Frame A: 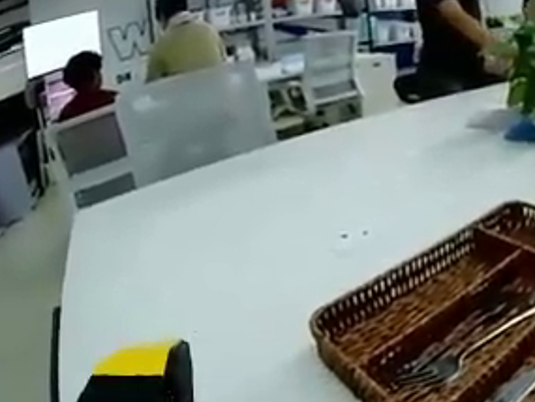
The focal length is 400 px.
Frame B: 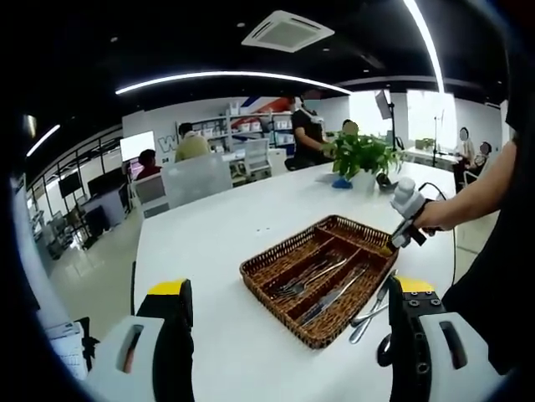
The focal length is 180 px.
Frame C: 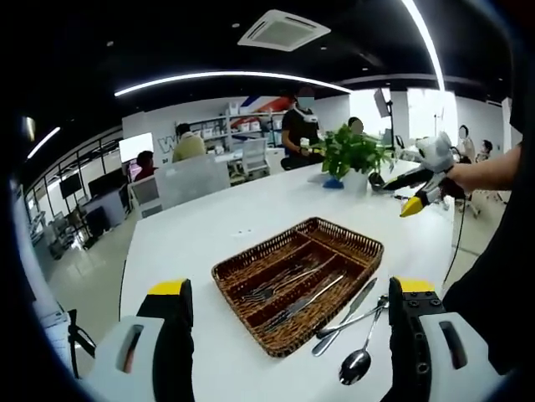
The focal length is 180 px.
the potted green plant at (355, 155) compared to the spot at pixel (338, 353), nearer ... the spot at pixel (338, 353)
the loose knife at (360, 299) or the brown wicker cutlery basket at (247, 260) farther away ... the brown wicker cutlery basket
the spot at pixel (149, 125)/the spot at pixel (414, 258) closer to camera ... the spot at pixel (414, 258)
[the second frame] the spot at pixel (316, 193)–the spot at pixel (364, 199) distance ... 0.25 m
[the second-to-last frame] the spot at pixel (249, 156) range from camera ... 2.76 m
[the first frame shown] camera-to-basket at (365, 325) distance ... 0.42 m
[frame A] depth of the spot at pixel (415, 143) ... 0.93 m
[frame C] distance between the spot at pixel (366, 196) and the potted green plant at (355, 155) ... 0.21 m
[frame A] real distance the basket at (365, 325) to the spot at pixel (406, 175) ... 0.44 m
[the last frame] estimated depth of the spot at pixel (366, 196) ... 0.79 m
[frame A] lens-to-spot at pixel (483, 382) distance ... 0.27 m
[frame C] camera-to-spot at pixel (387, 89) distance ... 3.87 m
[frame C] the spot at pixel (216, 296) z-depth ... 0.35 m
